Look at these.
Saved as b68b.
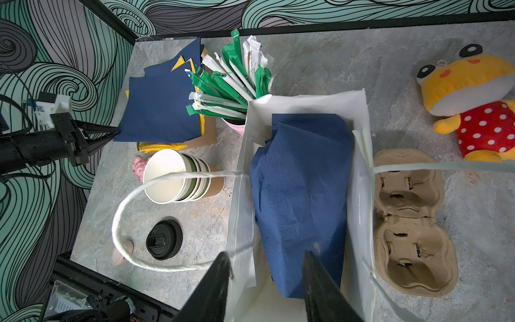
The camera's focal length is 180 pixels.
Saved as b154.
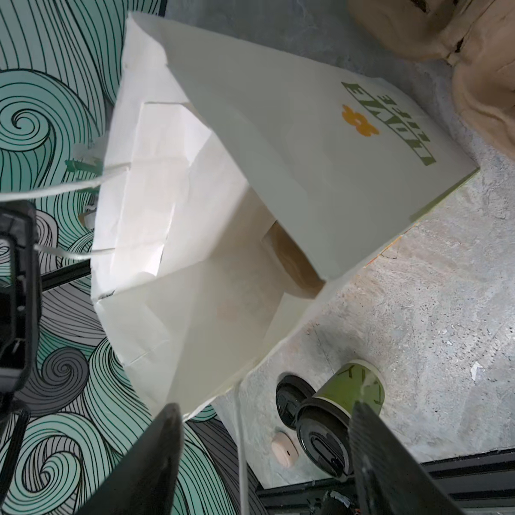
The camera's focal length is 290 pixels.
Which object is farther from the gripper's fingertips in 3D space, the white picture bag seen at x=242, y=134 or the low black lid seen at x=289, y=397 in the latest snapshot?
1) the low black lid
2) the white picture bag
1) the low black lid
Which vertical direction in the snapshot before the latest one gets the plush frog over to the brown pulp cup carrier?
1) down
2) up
1) down
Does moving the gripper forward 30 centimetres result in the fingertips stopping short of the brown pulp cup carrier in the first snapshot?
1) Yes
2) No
2) No
